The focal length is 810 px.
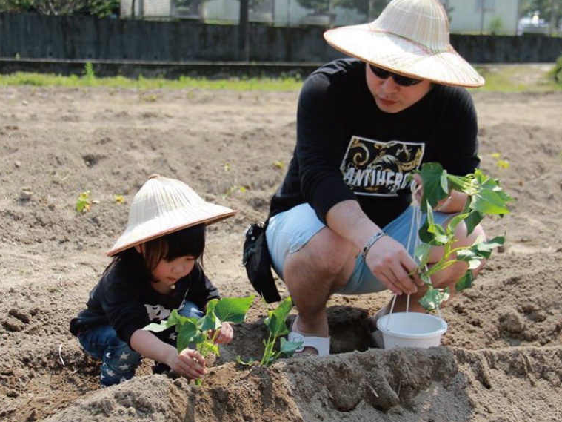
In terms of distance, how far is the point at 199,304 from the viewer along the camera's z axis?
124 inches

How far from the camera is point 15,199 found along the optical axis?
5.00 meters

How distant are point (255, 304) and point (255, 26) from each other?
1279 centimetres

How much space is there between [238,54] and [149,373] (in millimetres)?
13055

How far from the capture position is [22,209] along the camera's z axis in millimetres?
4865

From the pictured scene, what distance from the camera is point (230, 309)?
2.50 m

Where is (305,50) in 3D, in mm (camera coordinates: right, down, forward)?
(488, -3199, 16300)

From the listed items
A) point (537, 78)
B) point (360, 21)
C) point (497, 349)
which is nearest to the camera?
point (497, 349)

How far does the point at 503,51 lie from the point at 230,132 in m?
13.4

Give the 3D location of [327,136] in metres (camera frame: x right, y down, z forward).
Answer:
(0.18, -0.29, 3.13)

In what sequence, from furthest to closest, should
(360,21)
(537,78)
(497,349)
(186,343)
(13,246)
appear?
(360,21), (537,78), (13,246), (497,349), (186,343)

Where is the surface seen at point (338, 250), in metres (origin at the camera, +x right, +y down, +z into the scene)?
(0.22, 0.15, 3.11)

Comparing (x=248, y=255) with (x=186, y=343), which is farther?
(x=248, y=255)

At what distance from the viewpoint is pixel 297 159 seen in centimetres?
326

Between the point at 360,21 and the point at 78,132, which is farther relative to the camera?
the point at 360,21

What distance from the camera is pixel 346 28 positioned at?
3.22 metres

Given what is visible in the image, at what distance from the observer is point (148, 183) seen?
2876 millimetres

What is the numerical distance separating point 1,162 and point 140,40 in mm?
9432

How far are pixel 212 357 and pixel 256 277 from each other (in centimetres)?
40

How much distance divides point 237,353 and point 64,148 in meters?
2.97

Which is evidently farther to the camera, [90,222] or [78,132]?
[78,132]

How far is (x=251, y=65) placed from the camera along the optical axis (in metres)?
13.4

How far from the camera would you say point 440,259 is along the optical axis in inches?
123
